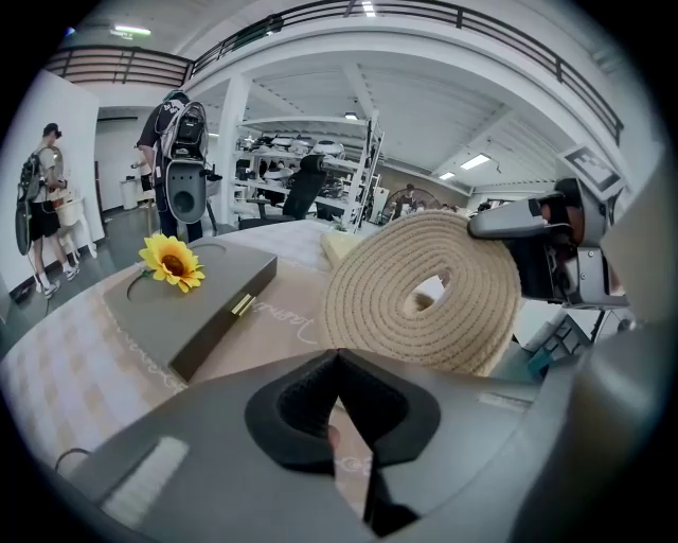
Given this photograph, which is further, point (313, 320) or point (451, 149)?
point (451, 149)

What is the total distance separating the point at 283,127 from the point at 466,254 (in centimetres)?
266.2

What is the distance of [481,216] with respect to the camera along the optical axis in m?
0.129

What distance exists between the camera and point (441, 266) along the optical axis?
159mm

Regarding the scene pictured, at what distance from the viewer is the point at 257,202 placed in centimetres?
138.0

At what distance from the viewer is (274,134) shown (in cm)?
201.5

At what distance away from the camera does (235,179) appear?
199.0 cm

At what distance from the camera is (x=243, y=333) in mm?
194

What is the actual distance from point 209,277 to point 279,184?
6.908 feet

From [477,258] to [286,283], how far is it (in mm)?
305

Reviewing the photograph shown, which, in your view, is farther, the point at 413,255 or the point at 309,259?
the point at 309,259

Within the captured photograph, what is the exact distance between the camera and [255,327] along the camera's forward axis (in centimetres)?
20.9

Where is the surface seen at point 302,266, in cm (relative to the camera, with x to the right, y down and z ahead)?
(-8.6, -0.9, 38.0)

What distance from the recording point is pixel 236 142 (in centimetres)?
169.9

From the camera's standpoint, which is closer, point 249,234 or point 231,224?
point 249,234

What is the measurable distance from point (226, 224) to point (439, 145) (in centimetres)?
480.4

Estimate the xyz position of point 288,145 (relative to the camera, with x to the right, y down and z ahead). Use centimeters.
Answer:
(-59.3, -149.1, 158.6)

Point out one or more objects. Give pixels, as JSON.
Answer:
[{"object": "table", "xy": [79, 361]}]
